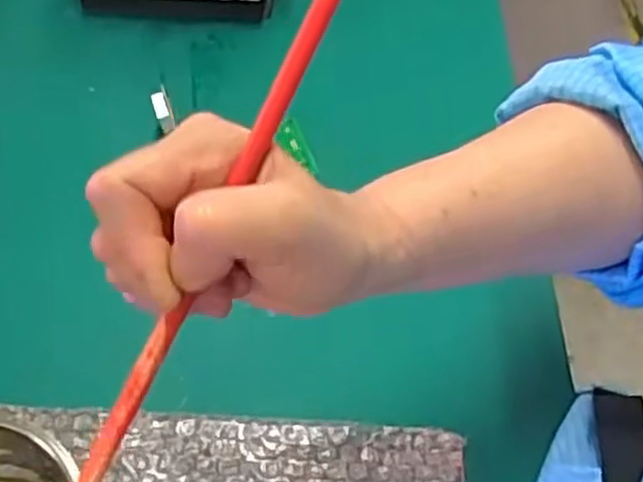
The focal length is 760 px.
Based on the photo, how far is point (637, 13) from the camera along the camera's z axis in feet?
6.277

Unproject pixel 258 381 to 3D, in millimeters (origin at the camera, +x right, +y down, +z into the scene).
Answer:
(-36, 78, 424)

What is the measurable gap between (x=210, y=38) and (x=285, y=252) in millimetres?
418

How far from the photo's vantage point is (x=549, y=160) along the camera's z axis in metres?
0.310

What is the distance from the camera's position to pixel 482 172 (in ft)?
0.995

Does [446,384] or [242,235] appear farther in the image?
[446,384]

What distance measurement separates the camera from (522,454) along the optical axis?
1.420 ft

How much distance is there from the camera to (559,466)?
38.5 centimetres

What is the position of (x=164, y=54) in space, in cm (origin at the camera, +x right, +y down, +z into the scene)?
(-12.9, -15.4, 61.4)

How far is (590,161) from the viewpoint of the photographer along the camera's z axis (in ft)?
1.033

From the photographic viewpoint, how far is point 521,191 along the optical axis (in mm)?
303

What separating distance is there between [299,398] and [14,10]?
0.431 meters

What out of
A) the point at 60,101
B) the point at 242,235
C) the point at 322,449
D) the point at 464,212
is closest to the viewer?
the point at 242,235

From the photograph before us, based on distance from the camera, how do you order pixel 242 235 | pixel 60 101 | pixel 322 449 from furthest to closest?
pixel 60 101 > pixel 322 449 > pixel 242 235

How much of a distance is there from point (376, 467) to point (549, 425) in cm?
10.4

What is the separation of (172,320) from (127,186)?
1.84 inches

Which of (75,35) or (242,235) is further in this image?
(75,35)

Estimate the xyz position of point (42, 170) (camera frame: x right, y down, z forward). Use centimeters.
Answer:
(-21.5, -5.4, 57.1)

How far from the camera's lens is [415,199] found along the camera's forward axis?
0.286 metres

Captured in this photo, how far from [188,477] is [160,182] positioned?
8.42 inches

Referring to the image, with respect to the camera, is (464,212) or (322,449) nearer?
(464,212)

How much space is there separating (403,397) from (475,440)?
46 millimetres

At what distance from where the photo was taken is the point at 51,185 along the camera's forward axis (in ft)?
1.862
